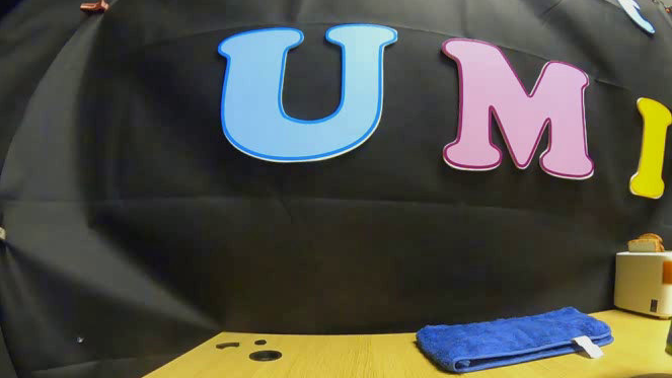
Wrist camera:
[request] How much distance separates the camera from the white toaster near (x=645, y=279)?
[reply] Looks like 45.2 cm.
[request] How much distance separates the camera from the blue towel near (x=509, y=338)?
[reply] Looks like 39.4 cm.
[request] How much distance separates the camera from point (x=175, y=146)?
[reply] Looks like 55.5 cm.
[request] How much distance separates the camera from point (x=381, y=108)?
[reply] Looks like 56.0 cm.
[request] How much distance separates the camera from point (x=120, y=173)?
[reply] Looks like 55.0 cm.
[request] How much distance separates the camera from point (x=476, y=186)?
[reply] Looks like 56.0 cm.
